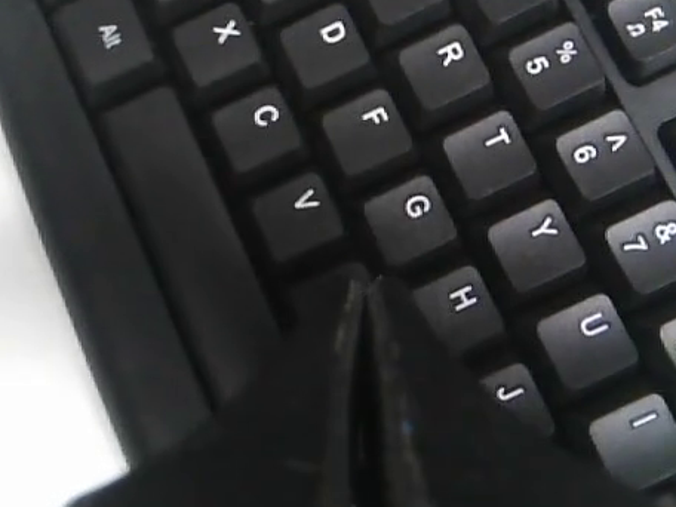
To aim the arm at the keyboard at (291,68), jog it 1 cm left and 4 cm up.
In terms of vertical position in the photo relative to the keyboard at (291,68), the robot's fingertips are further down.
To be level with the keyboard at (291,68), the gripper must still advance 4 cm.
